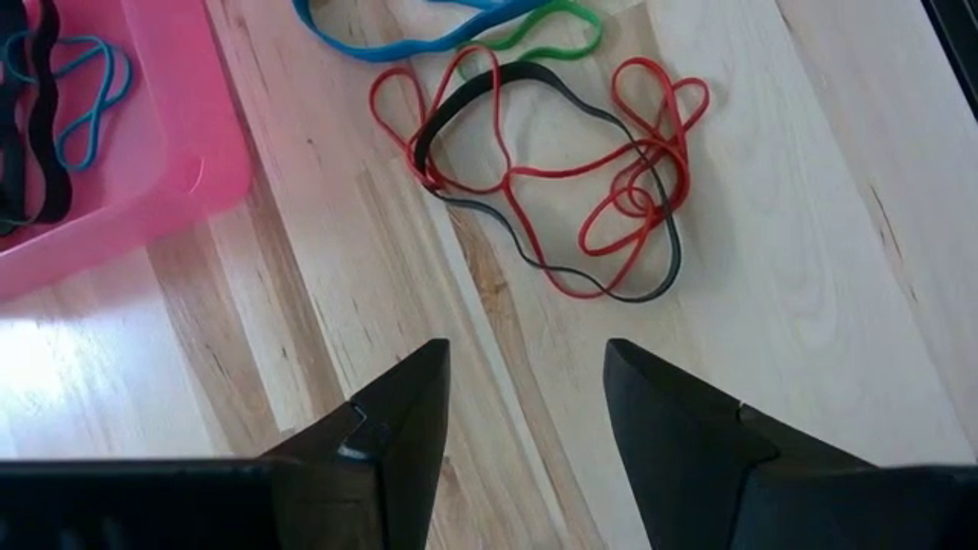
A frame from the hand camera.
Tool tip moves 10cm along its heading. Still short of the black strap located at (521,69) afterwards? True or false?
true

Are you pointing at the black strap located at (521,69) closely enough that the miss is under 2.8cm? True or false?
false

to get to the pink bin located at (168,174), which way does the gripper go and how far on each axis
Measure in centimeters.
left by 14.9 / up by 2.6 / forward by 11.5

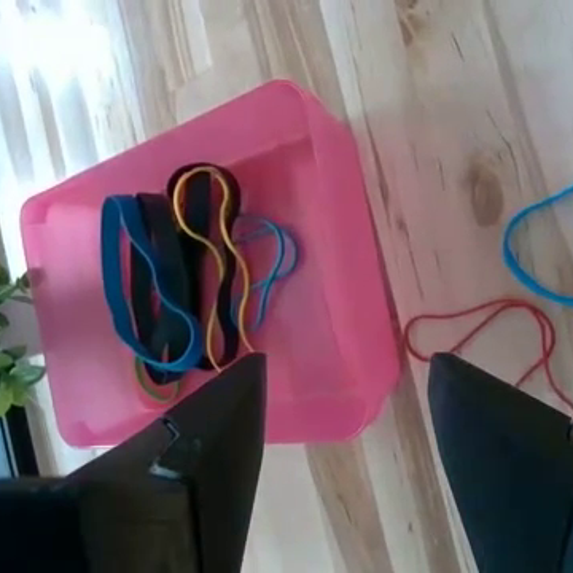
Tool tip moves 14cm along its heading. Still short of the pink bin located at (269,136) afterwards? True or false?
true

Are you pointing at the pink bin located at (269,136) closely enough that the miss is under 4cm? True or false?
false

